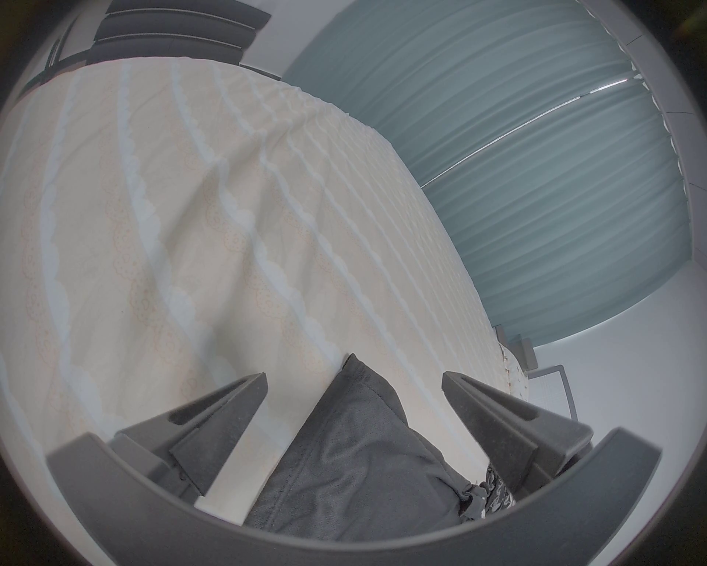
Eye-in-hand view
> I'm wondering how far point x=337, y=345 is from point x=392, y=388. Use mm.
79
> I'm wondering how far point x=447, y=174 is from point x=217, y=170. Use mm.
1404
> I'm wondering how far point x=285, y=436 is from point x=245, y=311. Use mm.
92
